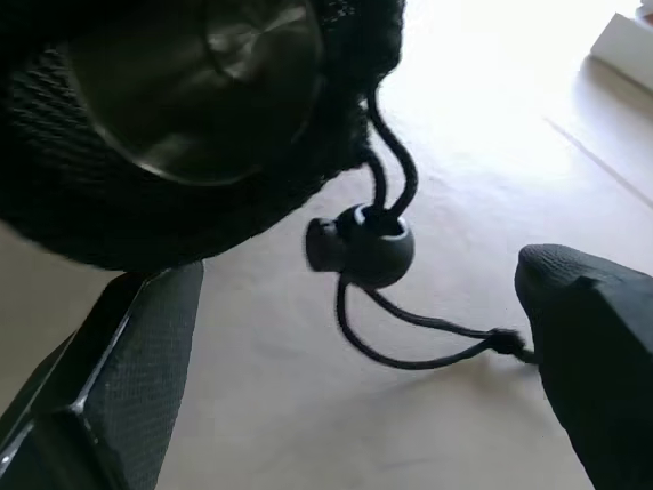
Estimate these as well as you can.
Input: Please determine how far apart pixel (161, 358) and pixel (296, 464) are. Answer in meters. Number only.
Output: 0.062
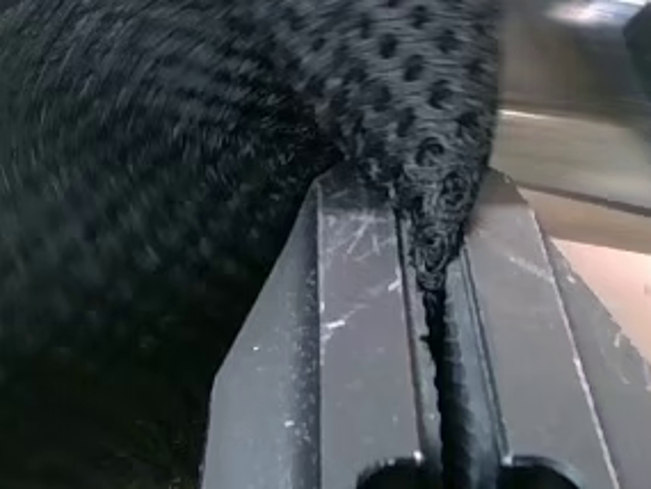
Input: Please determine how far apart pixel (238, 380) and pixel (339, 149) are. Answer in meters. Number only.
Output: 0.025
